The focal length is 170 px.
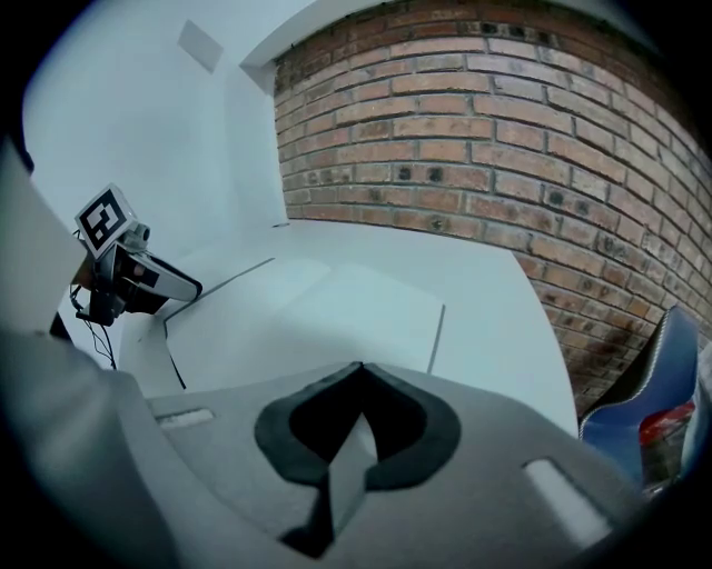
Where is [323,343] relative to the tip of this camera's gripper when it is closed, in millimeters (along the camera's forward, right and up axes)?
(36, -25, -3)

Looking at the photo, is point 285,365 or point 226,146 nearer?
point 285,365

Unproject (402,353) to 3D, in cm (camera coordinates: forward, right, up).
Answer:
(13.1, 3.5, -6.1)

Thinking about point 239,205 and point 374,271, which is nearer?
point 374,271

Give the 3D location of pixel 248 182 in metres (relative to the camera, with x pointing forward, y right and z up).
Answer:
(0.511, -0.411, 0.363)

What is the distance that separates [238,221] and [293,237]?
306 millimetres

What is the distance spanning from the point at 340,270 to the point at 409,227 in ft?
0.931

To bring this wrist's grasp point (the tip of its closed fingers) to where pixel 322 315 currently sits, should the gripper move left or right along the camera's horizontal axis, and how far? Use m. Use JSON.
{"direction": "left", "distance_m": 0.032}

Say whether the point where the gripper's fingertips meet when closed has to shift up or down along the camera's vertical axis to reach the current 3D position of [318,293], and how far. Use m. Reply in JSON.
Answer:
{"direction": "up", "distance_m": 0.036}

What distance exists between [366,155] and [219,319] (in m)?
0.496

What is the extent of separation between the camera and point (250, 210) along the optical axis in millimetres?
555

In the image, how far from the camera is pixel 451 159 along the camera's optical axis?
0.312 m

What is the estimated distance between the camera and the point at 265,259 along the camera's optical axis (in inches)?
12.23

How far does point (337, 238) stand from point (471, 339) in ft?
1.131

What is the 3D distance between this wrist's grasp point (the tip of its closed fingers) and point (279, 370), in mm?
61

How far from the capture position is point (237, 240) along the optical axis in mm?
457

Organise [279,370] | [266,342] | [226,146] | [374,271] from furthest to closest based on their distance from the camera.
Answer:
[226,146], [374,271], [266,342], [279,370]

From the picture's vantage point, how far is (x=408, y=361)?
0.407 feet

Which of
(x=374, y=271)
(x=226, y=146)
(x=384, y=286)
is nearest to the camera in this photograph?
(x=384, y=286)

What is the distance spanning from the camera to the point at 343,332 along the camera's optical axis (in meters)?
0.153

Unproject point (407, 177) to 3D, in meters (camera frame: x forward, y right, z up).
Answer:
(0.383, 0.123, 0.263)

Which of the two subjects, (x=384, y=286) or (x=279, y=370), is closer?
(x=279, y=370)

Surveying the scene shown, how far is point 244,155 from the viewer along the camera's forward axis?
17.98 inches

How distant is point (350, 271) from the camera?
255 millimetres

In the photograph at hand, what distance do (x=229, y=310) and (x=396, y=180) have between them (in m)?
0.454

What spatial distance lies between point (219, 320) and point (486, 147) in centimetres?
56.6

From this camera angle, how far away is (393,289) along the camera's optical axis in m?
0.211
